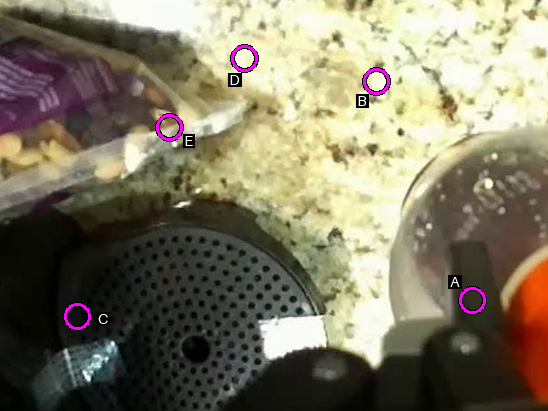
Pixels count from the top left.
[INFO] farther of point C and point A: point C
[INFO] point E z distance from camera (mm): 387
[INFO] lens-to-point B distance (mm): 410
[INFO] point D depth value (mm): 421
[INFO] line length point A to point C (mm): 320
